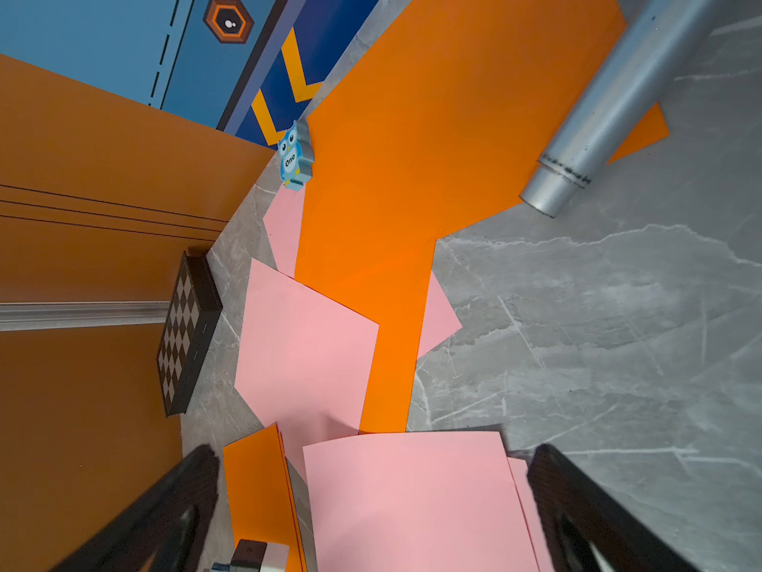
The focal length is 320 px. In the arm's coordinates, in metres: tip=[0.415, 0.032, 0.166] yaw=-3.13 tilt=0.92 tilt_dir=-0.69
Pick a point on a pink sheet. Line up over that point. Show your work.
Pink sheet: at (305, 354)
Spot straight below the gripper: (549, 380)
Offset right in the picture ≈ -0.277 m
Offset up in the picture ≈ -0.013 m (measured in the arm's xy plane; from this camera angle, the point appears above the landing spot)
Picture right, in the arm's axes = (cos(yaw), sin(yaw)) = (cos(-3.13), sin(-3.13)) = (-1.000, -0.012)
Picture up, in the arm's axes = (-sin(yaw), cos(yaw)) = (0.012, -1.000)
Move = offset right * picture right + offset up * picture up = -0.277 * (-1.000, -0.012) + (-0.013) * (0.012, -1.000) = (0.277, 0.016) m
Target = tip + move = (0.415, 0.032) + (0.277, 0.016) = (0.692, 0.048) m
Length of the move = sqrt(0.277^2 + 0.016^2) = 0.277 m
Lined up already (within 0.02 m)? 0.277 >= 0.02, so no
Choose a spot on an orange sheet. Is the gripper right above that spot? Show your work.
Orange sheet: at (433, 129)
Spot straight below the gripper: (549, 380)
Offset right in the picture ≈ -0.086 m
Offset up in the picture ≈ 0.185 m
Picture right, in the arm's axes = (cos(yaw), sin(yaw)) = (cos(-3.13), sin(-3.13)) = (-1.000, -0.012)
Picture up, in the arm's axes = (-sin(yaw), cos(yaw)) = (0.012, -1.000)
Move = offset right * picture right + offset up * picture up = -0.086 * (-1.000, -0.012) + 0.185 * (0.012, -1.000) = (0.088, -0.184) m
Target = tip + move = (0.415, 0.032) + (0.088, -0.184) = (0.503, -0.152) m
Length of the move = sqrt(0.088^2 + (-0.184)^2) = 0.204 m
Lined up (within 0.02 m)? 0.204 >= 0.02, so no
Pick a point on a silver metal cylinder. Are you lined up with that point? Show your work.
Silver metal cylinder: at (665, 34)
Spot straight below the gripper: (549, 380)
Offset right in the picture ≈ 0.064 m
Offset up in the picture ≈ 0.161 m
Picture right, in the arm's axes = (cos(yaw), sin(yaw)) = (cos(-3.13), sin(-3.13)) = (-1.000, -0.012)
Picture up, in the arm's axes = (-sin(yaw), cos(yaw)) = (0.012, -1.000)
Move = offset right * picture right + offset up * picture up = 0.064 * (-1.000, -0.012) + 0.161 * (0.012, -1.000) = (-0.062, -0.162) m
Target = tip + move = (0.415, 0.032) + (-0.062, -0.162) = (0.353, -0.130) m
Length of the move = sqrt((-0.062)^2 + (-0.162)^2) = 0.173 m
Lined up (within 0.02 m)? 0.173 >= 0.02, so no
